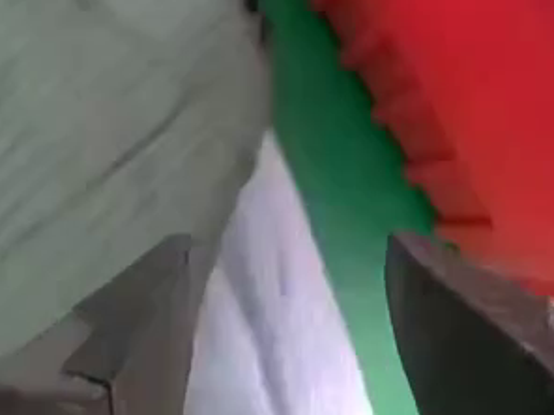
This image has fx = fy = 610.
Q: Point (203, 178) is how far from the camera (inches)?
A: 7.8 inches
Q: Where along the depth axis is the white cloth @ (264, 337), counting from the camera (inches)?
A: 8.1 inches
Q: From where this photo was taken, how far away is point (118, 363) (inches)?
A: 2.4 inches
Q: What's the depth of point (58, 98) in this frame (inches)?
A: 7.4 inches
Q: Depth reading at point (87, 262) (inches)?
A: 7.4 inches
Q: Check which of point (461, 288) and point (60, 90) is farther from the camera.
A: Point (60, 90)
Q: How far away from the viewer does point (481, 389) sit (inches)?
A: 3.1 inches
